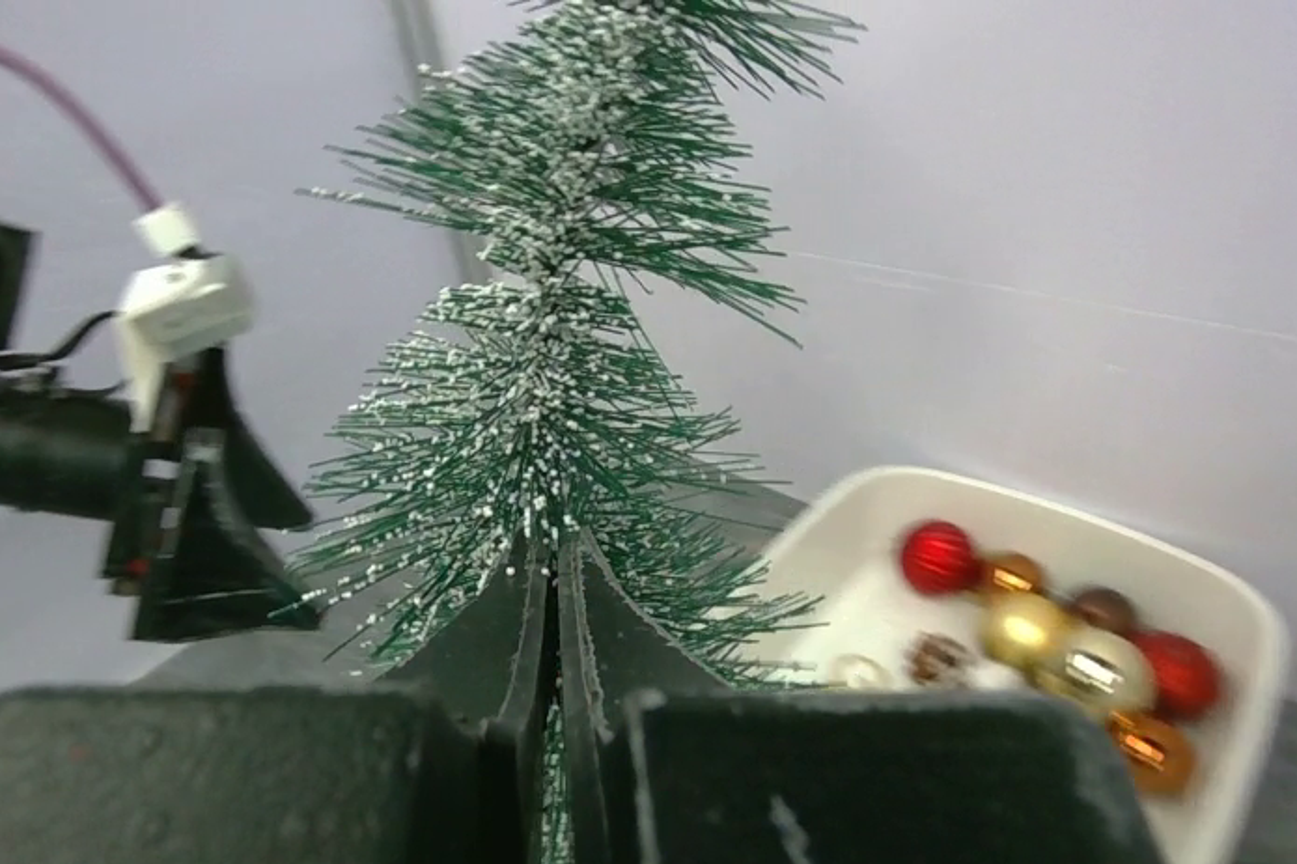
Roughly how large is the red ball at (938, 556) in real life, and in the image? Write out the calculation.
True span ≈ 5.3 cm
Endpoints: (938, 521), (938, 594)
Apparent span = 594 − 521 = 73 px
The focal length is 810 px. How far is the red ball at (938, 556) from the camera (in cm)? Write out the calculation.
Depth = focal length × true span ÷ apparent span = 810 × 5.3 ÷ 73 = 58.8 cm
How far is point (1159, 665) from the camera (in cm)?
47.9
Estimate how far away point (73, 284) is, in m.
0.64
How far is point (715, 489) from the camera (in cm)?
74.7
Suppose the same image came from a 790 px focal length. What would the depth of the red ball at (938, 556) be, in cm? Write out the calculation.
Depth = focal length × true span ÷ apparent span = 790 × 5.3 ÷ 73 = 57.4 cm
